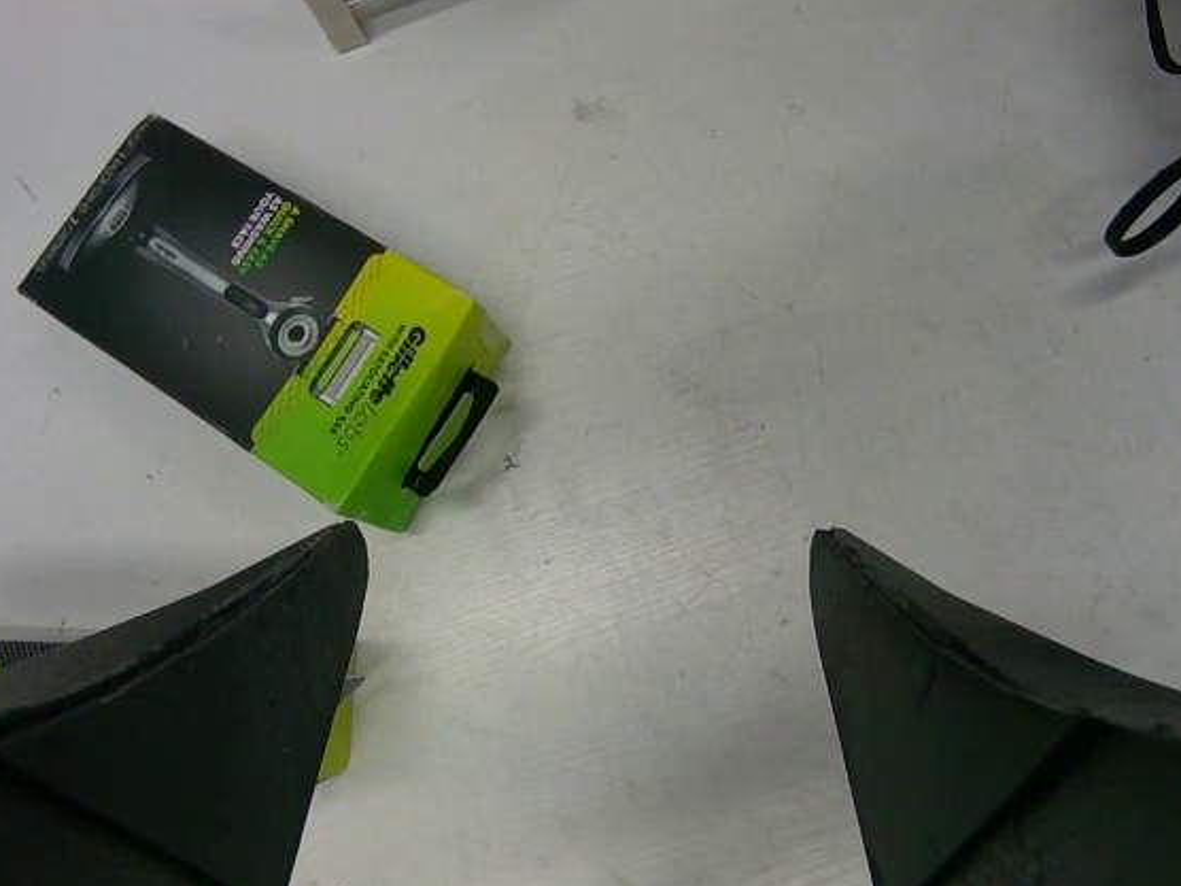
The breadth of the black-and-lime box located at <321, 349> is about 9.4 centimeters.
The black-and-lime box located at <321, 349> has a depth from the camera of 32.5 centimeters.
